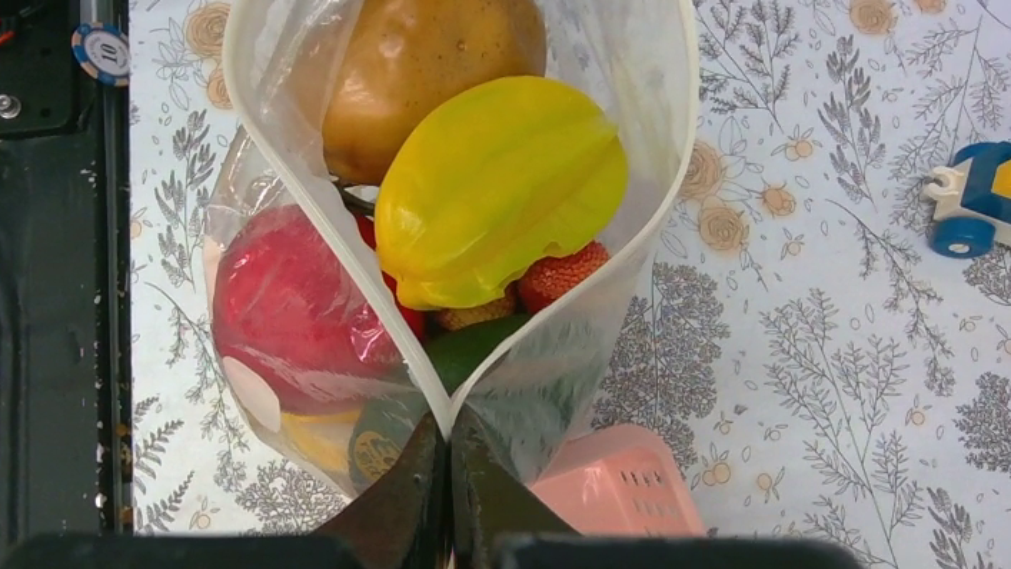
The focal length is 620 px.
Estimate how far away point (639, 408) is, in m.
0.346
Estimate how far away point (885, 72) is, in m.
0.380
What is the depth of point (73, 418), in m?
0.343
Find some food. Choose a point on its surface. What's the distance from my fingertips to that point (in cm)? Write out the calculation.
Where the fingertips would meet: pixel (450, 426), depth ≈ 14.9 cm
Food: pixel (504, 185), depth ≈ 17.2 cm
Forward = object depth - fingertip depth = 17.2 - 14.9 = 2.3 cm
Right of the fingertips ≈ 1.5 cm
Down from the fingertips ≈ -6.4 cm
Distance = √(forward² + right² + down²) = √(2.3² + 1.5² + (-6.4)²) = 7.0 cm
